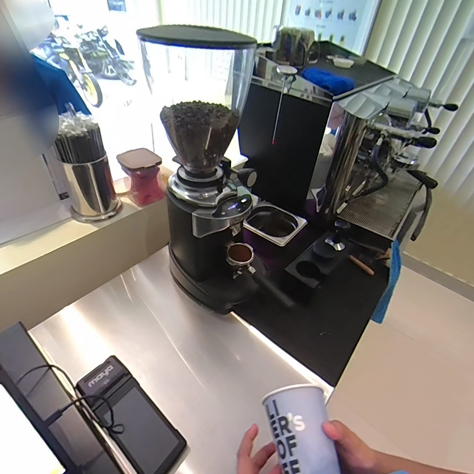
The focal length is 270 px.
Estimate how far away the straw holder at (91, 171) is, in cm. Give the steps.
Edges: (66, 104), (100, 221)
Real size ≈ 32.3 cm
Apparent size = sqrt((100 - 66)^2 + (221 - 104)^2) = 122 px
Depth = focal length * real size / apparent size = 270 * 32.3 / 122 = 71.5 cm
